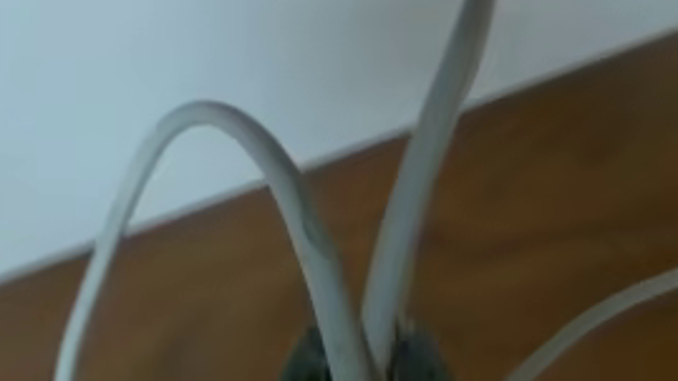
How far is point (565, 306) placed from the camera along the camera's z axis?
0.448m

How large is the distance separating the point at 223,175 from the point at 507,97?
0.183 metres

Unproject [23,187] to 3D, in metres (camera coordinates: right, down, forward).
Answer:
(-0.165, -0.002, 0.432)

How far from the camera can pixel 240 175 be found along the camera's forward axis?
1.611ft

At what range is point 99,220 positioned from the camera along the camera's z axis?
1.579 feet

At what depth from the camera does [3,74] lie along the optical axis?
1.176 feet

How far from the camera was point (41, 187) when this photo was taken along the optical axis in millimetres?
437

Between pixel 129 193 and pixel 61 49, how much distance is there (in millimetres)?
111

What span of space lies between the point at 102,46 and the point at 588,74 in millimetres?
299

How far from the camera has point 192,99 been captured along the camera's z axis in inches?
16.11

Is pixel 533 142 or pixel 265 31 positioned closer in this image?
pixel 265 31

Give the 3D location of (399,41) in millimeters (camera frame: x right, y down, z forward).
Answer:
(32, -79, 425)

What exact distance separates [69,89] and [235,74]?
0.261 ft

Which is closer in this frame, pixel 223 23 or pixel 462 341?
pixel 223 23

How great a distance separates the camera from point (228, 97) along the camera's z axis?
0.421m

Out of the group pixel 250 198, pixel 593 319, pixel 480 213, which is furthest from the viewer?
pixel 250 198

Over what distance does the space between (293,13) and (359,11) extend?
0.035 m

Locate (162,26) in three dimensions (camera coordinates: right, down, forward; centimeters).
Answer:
(-7.9, -7.4, 36.3)

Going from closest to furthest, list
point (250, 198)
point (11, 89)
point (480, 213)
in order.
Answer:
point (11, 89)
point (480, 213)
point (250, 198)

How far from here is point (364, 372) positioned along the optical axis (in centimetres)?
8.4

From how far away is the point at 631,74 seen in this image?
19.68 inches

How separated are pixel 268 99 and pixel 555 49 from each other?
6.91 inches
